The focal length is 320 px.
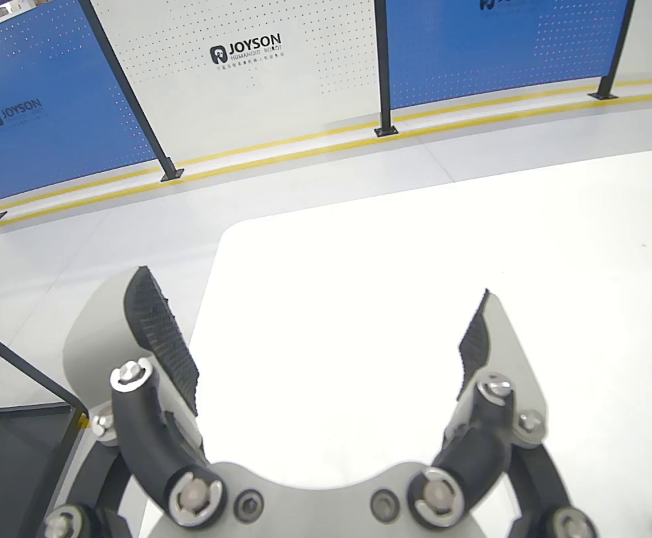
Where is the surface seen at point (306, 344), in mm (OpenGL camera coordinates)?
(-16, -60, -255)

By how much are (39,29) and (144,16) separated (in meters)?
0.552

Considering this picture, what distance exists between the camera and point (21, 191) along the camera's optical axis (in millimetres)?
2108

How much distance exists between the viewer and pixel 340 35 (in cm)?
172.8

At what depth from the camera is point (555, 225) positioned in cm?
31.7

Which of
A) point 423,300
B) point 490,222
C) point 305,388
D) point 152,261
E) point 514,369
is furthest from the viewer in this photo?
point 152,261

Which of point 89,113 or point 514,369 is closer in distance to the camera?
point 514,369

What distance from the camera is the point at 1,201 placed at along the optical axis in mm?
2166

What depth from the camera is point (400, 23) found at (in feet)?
5.622

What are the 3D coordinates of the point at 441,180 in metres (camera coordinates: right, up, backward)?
(0.571, 0.437, -1.581)

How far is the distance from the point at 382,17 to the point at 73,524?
7.108ft

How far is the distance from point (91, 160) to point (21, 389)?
1539 mm

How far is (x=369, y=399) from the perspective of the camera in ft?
0.700

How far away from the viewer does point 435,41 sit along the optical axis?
70.15 inches

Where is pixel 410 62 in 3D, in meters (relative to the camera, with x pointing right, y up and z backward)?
(0.491, 1.193, -1.850)

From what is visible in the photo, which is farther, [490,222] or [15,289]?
[15,289]

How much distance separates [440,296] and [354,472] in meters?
0.154

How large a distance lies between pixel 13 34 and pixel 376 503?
8.325 feet

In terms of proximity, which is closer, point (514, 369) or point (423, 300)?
point (514, 369)

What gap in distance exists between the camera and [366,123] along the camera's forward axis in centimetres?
206.2

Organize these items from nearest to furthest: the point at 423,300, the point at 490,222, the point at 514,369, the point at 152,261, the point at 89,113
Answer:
the point at 514,369
the point at 423,300
the point at 490,222
the point at 152,261
the point at 89,113

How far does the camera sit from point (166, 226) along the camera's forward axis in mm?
1701

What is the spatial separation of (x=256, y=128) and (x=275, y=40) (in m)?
0.490
